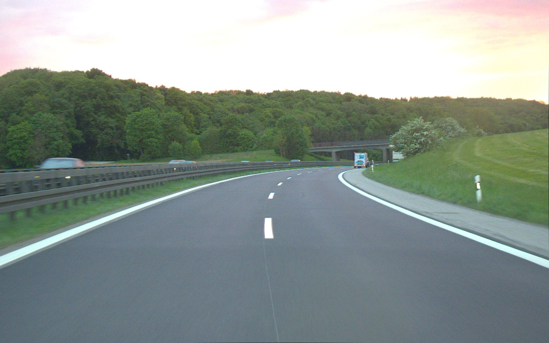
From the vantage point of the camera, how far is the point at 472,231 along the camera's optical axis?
2049 cm

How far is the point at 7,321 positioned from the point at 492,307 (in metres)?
4.87

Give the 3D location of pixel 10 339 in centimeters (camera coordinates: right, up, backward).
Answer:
(-217, -141, -810)

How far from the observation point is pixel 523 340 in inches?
324

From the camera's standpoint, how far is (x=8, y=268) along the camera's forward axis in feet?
43.1

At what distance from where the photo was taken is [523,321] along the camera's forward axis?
937 centimetres

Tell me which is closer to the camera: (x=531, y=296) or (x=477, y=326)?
(x=477, y=326)

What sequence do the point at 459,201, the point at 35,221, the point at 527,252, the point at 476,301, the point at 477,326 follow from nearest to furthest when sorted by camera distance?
the point at 477,326
the point at 476,301
the point at 527,252
the point at 35,221
the point at 459,201

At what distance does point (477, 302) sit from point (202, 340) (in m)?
3.62

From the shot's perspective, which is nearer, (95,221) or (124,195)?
(95,221)

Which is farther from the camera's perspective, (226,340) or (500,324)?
(500,324)

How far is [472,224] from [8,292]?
14.2 metres

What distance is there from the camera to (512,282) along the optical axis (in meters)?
12.1

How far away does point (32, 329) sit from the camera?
8.63 m

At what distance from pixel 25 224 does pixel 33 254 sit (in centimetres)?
438

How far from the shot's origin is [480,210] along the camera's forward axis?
92.2 ft

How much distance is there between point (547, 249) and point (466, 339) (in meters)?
8.50

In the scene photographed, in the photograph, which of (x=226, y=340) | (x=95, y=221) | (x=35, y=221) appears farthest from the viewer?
(x=95, y=221)

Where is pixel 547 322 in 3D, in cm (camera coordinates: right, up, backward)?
(259, -145, -924)

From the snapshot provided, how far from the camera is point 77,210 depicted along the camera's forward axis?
24204mm

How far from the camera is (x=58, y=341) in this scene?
26.3ft

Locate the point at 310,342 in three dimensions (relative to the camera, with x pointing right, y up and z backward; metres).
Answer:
(0.32, -1.43, -8.10)

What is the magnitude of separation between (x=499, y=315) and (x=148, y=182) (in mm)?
27621
